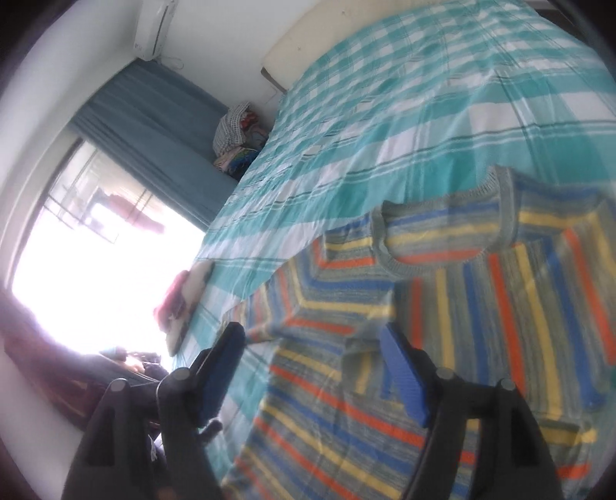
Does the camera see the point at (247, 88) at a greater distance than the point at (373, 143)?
yes

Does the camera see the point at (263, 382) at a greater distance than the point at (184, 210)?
no

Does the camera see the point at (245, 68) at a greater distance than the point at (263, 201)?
yes

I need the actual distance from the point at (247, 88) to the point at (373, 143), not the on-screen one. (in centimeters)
Close to 207.0 centimeters.

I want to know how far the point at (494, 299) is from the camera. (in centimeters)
It's roughly 14.1 centimeters from the lens.

